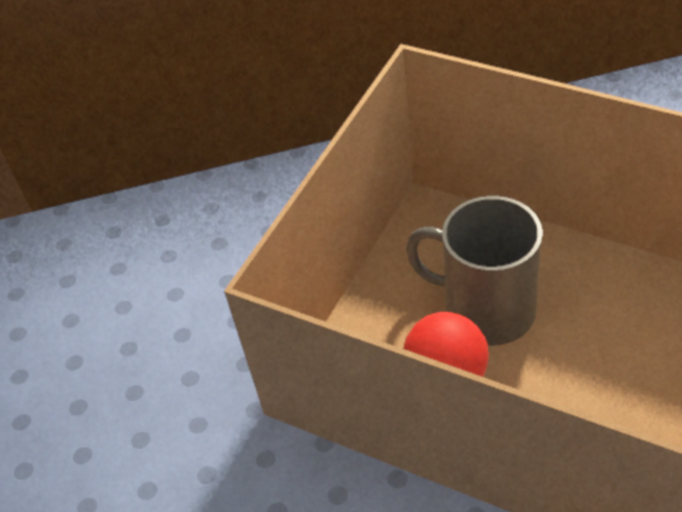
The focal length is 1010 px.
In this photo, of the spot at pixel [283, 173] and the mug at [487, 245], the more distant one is the spot at pixel [283, 173].
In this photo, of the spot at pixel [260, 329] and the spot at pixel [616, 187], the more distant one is the spot at pixel [616, 187].
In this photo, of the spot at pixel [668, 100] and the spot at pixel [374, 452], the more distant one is the spot at pixel [668, 100].
